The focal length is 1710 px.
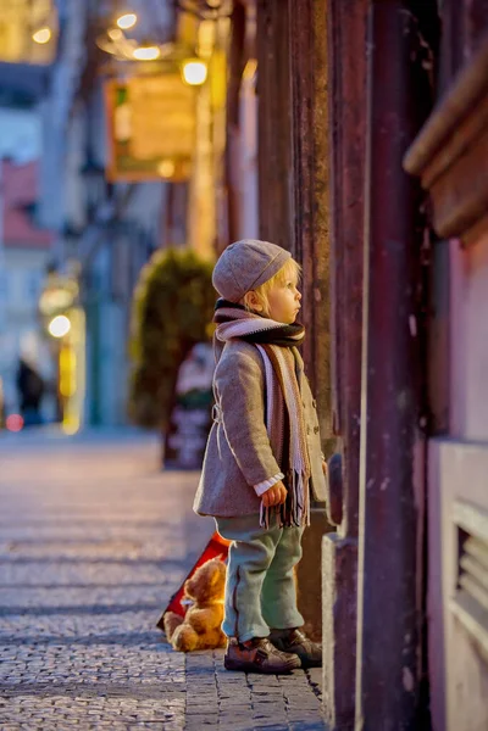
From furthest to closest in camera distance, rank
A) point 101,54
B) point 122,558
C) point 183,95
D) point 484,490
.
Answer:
point 101,54, point 183,95, point 122,558, point 484,490

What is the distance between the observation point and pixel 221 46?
1961 cm

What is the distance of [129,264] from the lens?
1547 inches

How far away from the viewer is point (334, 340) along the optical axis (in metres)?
4.60

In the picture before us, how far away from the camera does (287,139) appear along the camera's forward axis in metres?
7.74

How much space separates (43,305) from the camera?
51.1 meters

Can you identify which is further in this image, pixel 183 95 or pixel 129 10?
pixel 129 10

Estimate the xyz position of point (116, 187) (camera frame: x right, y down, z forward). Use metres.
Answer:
(-3.01, -4.22, 40.28)

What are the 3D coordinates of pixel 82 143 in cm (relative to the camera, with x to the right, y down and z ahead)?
(-437, -603, 4619)

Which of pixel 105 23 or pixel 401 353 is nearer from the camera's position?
pixel 401 353

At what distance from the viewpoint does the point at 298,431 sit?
5242 mm

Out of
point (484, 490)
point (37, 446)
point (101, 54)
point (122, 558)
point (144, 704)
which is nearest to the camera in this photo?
point (484, 490)

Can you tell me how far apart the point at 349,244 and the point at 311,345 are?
1.37m

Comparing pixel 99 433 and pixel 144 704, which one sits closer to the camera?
pixel 144 704

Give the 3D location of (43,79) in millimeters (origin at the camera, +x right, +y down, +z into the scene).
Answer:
(-7585, -10812, 64500)

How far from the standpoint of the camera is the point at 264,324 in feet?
17.3

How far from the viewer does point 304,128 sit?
19.2ft

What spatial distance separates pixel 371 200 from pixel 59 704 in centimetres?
176

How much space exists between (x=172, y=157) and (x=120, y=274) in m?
19.4

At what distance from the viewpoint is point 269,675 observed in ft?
17.5

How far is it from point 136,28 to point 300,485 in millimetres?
26589

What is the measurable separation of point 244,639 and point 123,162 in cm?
1575

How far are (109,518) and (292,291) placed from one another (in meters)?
6.37
